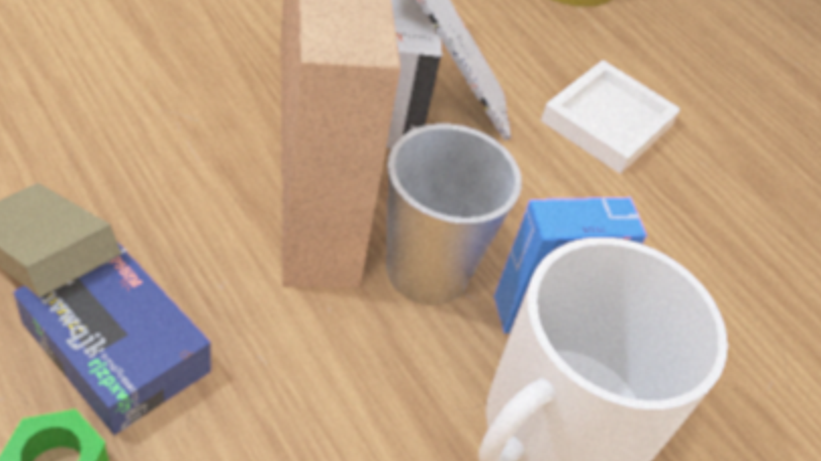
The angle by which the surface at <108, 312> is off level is 0 deg.
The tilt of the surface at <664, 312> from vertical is 1 deg.
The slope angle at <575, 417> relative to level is 89 deg.
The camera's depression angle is 49 deg.
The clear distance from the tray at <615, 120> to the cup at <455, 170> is 13.4cm.
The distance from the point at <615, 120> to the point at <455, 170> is 18.1cm.
